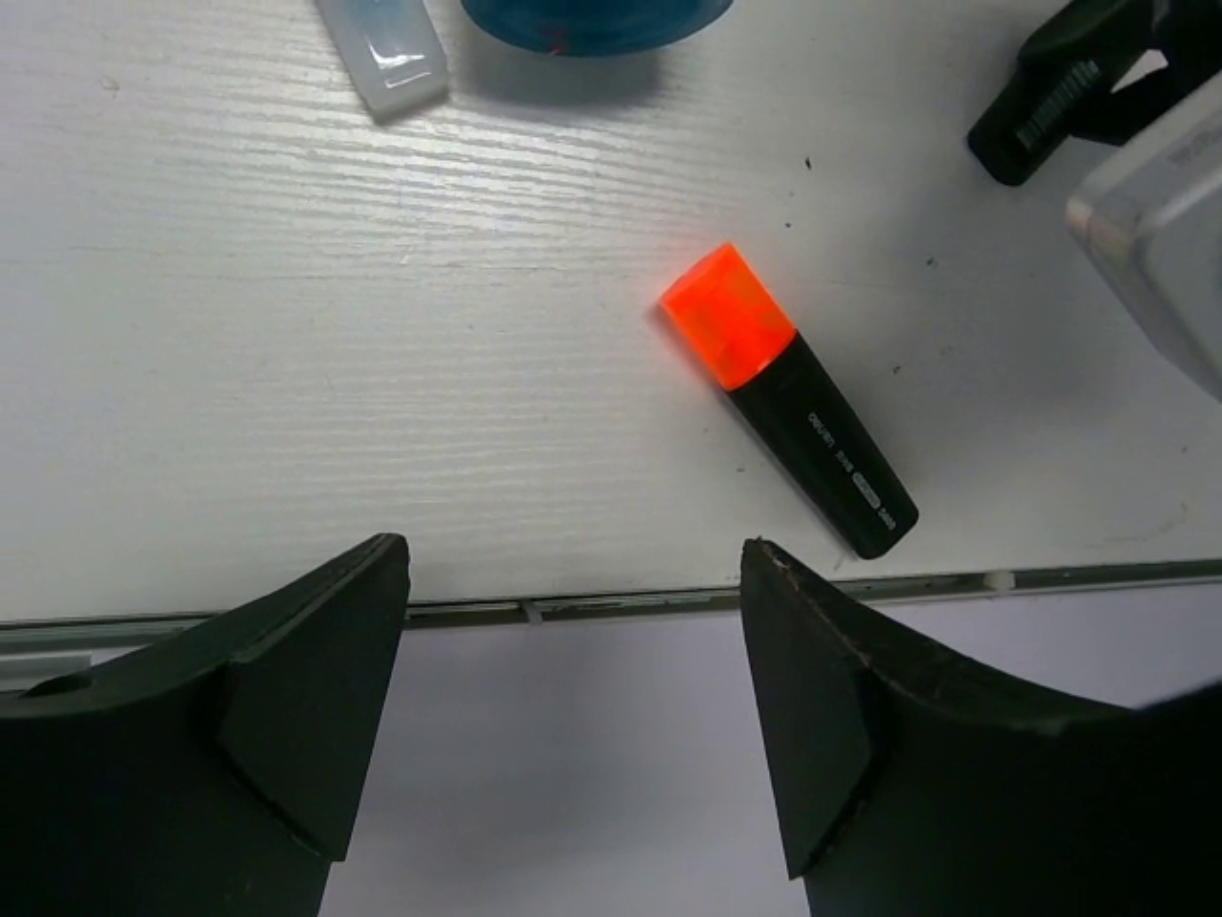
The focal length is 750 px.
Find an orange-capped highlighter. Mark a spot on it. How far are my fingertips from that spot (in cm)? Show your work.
Where the fingertips would meet: pixel (569, 550), depth ≈ 14.9 cm
Orange-capped highlighter: pixel (718, 306), depth ≈ 20.7 cm
Forward = object depth − fingertip depth = 20.7 − 14.9 = 5.8 cm
Right of the fingertips ≈ 3.9 cm
Down from the fingertips ≈ -6.1 cm
Total distance = √(forward² + right² + down²) = √(5.8² + 3.9² + (-6.1)²) = 9.3 cm
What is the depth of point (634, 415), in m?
0.219
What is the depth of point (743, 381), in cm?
21.1
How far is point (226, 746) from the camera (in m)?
0.079
